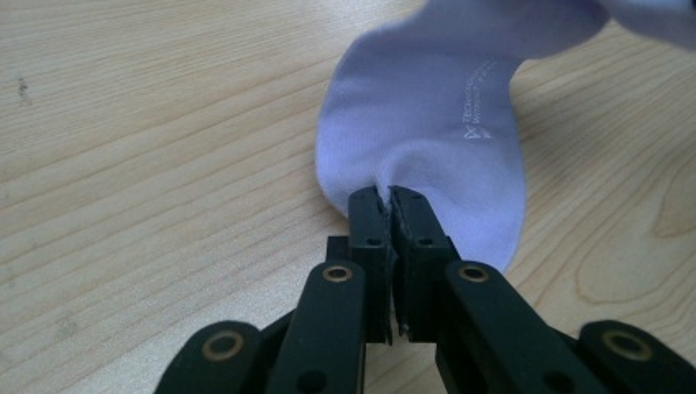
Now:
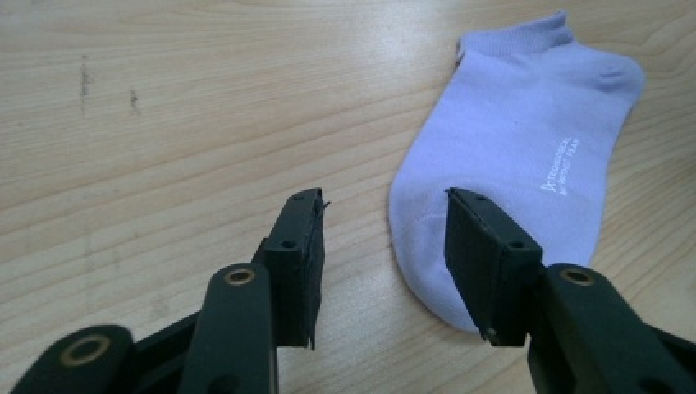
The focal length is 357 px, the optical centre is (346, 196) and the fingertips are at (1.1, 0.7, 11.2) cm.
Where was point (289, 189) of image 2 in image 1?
[212, 175]
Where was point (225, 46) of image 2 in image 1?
[131, 17]
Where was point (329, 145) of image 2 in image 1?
[255, 120]
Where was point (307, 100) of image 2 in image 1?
[229, 72]
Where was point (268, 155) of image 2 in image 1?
[186, 138]
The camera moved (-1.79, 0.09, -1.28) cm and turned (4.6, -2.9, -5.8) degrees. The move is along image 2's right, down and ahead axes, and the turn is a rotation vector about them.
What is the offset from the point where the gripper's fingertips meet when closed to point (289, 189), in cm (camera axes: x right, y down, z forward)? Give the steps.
Match in image 1: (212, 175)
Lens distortion: small
Without the rotation = (212, 175) rotated by (-4.6, 2.9, 5.8) degrees = (234, 192)
Disparity in x = 234 − 289 = -55 px
Pixels from centre = 234 − 346 = -112 px
Depth = (focal length × move right − pixels from centre × move ahead) / disparity = (357 × (-1.79) − (-112) × (-1.28)) / (-55) = (-639.03 − 143.36) / (-55) = -782.39 / (-55) = 14.2 cm
Right of the camera = (x − centre x) × depth / focal length = (289 − 346) × 14.2 / 357 = -2.3 cm
Down from the camera = (y − centre y) × depth / focal length = (189 − 196) × 14.2 / 357 = -0.3 cm
From the fingertips = (right, down, depth) − fingertips = (-2.3, -0.3, 14.2) − (1.1, 0.7, 11.2) = (-3.4, -1.0, 3.0) cm
Between the fingers? no
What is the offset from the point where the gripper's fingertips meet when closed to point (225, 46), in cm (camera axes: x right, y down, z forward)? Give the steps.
Match in image 1: (131, 17)
Lens distortion: small
Without the rotation = (131, 17) rotated by (-4.6, 2.9, 5.8) degrees = (179, 37)
Disparity in x = 179 − 225 = -46 px
Pixels from centre = 179 − 346 = -167 px
Depth = (focal length × move right − pixels from centre × move ahead) / disparity = (357 × (-1.79) − (-167) × (-1.28)) / (-46) = (-639.03 − 213.76) / (-46) = -852.79 / (-46) = 18.5 cm
Right of the camera = (x − centre x) × depth / focal length = (225 − 346) × 18.5 / 357 = -6.3 cm
Down from the camera = (y − centre y) × depth / focal length = (46 − 196) × 18.5 / 357 = -7.8 cm
From the fingertips = (right, down, depth) − fingertips = (-6.3, -7.8, 18.5) − (1.1, 0.7, 11.2) = (-7.4, -8.5, 7.3) cm
Between the fingers? no
